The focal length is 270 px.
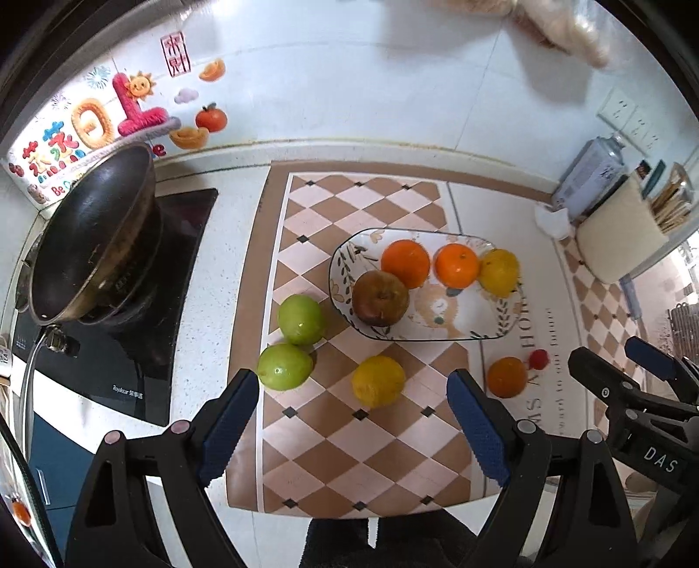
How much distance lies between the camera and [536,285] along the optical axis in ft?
1.23

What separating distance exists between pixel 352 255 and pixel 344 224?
6.9 cm

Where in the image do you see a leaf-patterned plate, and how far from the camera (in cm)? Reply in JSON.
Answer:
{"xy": [459, 317], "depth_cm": 33.8}

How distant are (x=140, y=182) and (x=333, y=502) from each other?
0.50m

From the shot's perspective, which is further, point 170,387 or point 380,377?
point 170,387

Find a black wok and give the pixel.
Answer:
[92,236]

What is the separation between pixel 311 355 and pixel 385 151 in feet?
1.20

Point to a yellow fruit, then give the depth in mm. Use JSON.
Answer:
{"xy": [499, 271], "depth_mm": 310}

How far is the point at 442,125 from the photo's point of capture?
0.38 m

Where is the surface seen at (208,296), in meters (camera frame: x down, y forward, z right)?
(-0.001, 0.341, -0.202)

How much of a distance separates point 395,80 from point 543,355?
1.509 ft

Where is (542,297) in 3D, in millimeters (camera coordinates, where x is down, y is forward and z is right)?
(1, 367, 321)

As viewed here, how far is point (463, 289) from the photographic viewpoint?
35.5cm

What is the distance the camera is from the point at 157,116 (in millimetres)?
301

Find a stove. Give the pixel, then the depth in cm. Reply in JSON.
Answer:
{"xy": [131, 350], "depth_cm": 29.5}

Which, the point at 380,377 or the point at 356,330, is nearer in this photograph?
the point at 380,377

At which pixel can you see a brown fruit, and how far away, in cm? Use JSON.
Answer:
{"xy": [380, 298], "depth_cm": 28.1}

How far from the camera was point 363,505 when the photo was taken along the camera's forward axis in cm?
24.9

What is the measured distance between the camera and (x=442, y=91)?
1.025ft

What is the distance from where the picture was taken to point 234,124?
363 mm

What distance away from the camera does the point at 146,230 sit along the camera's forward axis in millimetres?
274

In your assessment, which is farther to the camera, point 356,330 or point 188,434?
point 356,330
